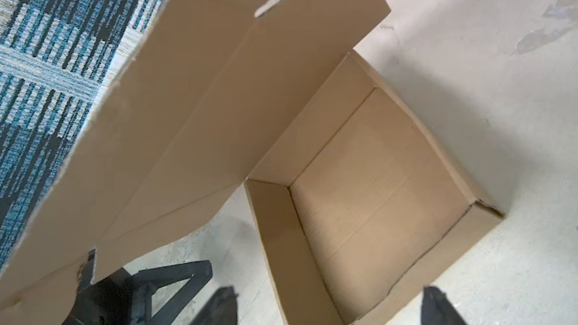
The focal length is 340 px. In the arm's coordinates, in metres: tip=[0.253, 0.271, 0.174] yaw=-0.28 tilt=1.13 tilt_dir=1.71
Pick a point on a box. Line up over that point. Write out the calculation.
Box: pixel (384, 207)
Going straight down, the gripper lands at: (498, 312)
Offset right in the image ≈ -0.069 m
Offset up in the image ≈ 0.071 m
Image right, in the arm's axes = (cos(yaw), sin(yaw)) = (cos(-0.28), sin(-0.28)) = (0.961, -0.276)
Image up, in the arm's axes = (-sin(yaw), cos(yaw)) = (0.276, 0.961)
Move = offset right × image right + offset up × image up = -0.069 × (0.961, -0.276) + 0.071 × (0.276, 0.961) = (-0.047, 0.087) m
Goal = tip + move = (0.253, 0.271) + (-0.047, 0.087) = (0.206, 0.358) m
Distance to move = √((-0.047)² + 0.087²) = 0.099 m
Lined up before moving (within 0.02 m)? 0.099 ≥ 0.02, so no
